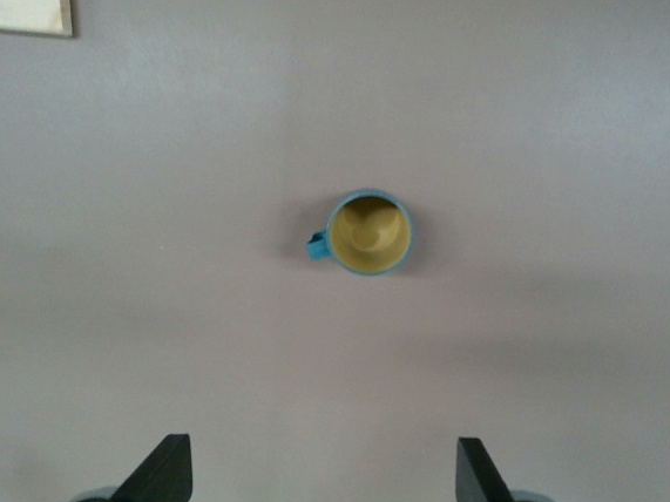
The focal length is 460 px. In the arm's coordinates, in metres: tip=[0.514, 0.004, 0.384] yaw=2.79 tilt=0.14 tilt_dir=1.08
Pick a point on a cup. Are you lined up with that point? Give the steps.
Cup: pixel (367, 236)
Where the gripper would land: (350, 263)
Gap right in the picture ≈ 0.019 m
Gap up in the picture ≈ 0.019 m
Picture right, in the arm's axes = (cos(yaw), sin(yaw)) = (cos(2.79), sin(2.79)) = (-0.939, 0.344)
Picture up, in the arm's axes = (-sin(yaw), cos(yaw)) = (-0.344, -0.939)
Move = gap right × picture right + gap up × picture up = 0.019 × (-0.939, 0.344) + 0.019 × (-0.344, -0.939) = (-0.024, -0.011) m
Target = tip + move = (0.514, 0.004) + (-0.024, -0.011) = (0.490, -0.007) m
Length of the move = √((-0.024)² + (-0.011)²) = 0.026 m
Lined up (within 0.02 m)? 0.026 ≥ 0.02, so no
